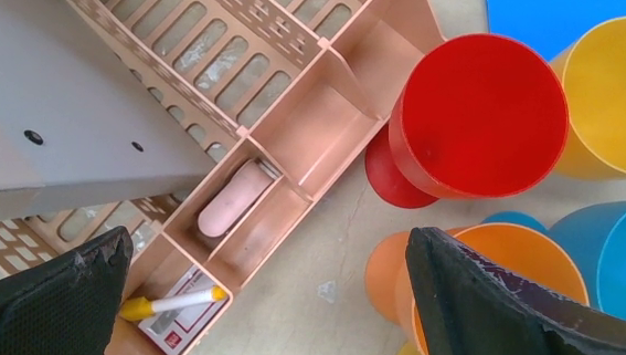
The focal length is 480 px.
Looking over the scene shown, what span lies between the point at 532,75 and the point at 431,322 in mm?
164

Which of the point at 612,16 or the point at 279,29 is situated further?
the point at 612,16

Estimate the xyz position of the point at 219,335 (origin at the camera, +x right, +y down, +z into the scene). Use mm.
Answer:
(-74, 123, 374)

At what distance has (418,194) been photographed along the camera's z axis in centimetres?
38.5

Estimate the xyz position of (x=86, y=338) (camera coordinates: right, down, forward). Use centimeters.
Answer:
(-5.6, 4.0, 11.7)

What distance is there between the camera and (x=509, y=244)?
24.4cm

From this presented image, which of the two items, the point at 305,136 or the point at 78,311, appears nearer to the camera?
the point at 78,311

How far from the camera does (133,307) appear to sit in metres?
0.35

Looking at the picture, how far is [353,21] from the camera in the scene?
31.6cm

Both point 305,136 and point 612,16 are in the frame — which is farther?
point 612,16

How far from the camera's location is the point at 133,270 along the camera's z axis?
0.31 metres

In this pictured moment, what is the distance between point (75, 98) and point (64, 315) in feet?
0.57

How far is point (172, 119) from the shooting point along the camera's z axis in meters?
0.38

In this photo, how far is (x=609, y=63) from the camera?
10.86 inches

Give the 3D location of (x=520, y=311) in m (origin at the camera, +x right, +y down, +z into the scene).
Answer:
(0.037, 0.024, 0.086)

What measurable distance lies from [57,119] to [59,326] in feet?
0.45

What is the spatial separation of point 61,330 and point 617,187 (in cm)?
43.3

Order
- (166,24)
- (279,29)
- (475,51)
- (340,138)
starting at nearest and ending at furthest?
(475,51)
(279,29)
(340,138)
(166,24)

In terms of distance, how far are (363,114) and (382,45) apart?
75 millimetres

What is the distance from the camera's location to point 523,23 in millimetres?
410

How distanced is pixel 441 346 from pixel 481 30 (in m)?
0.35

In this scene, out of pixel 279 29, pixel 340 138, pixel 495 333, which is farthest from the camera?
pixel 340 138

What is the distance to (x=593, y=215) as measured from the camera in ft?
0.84
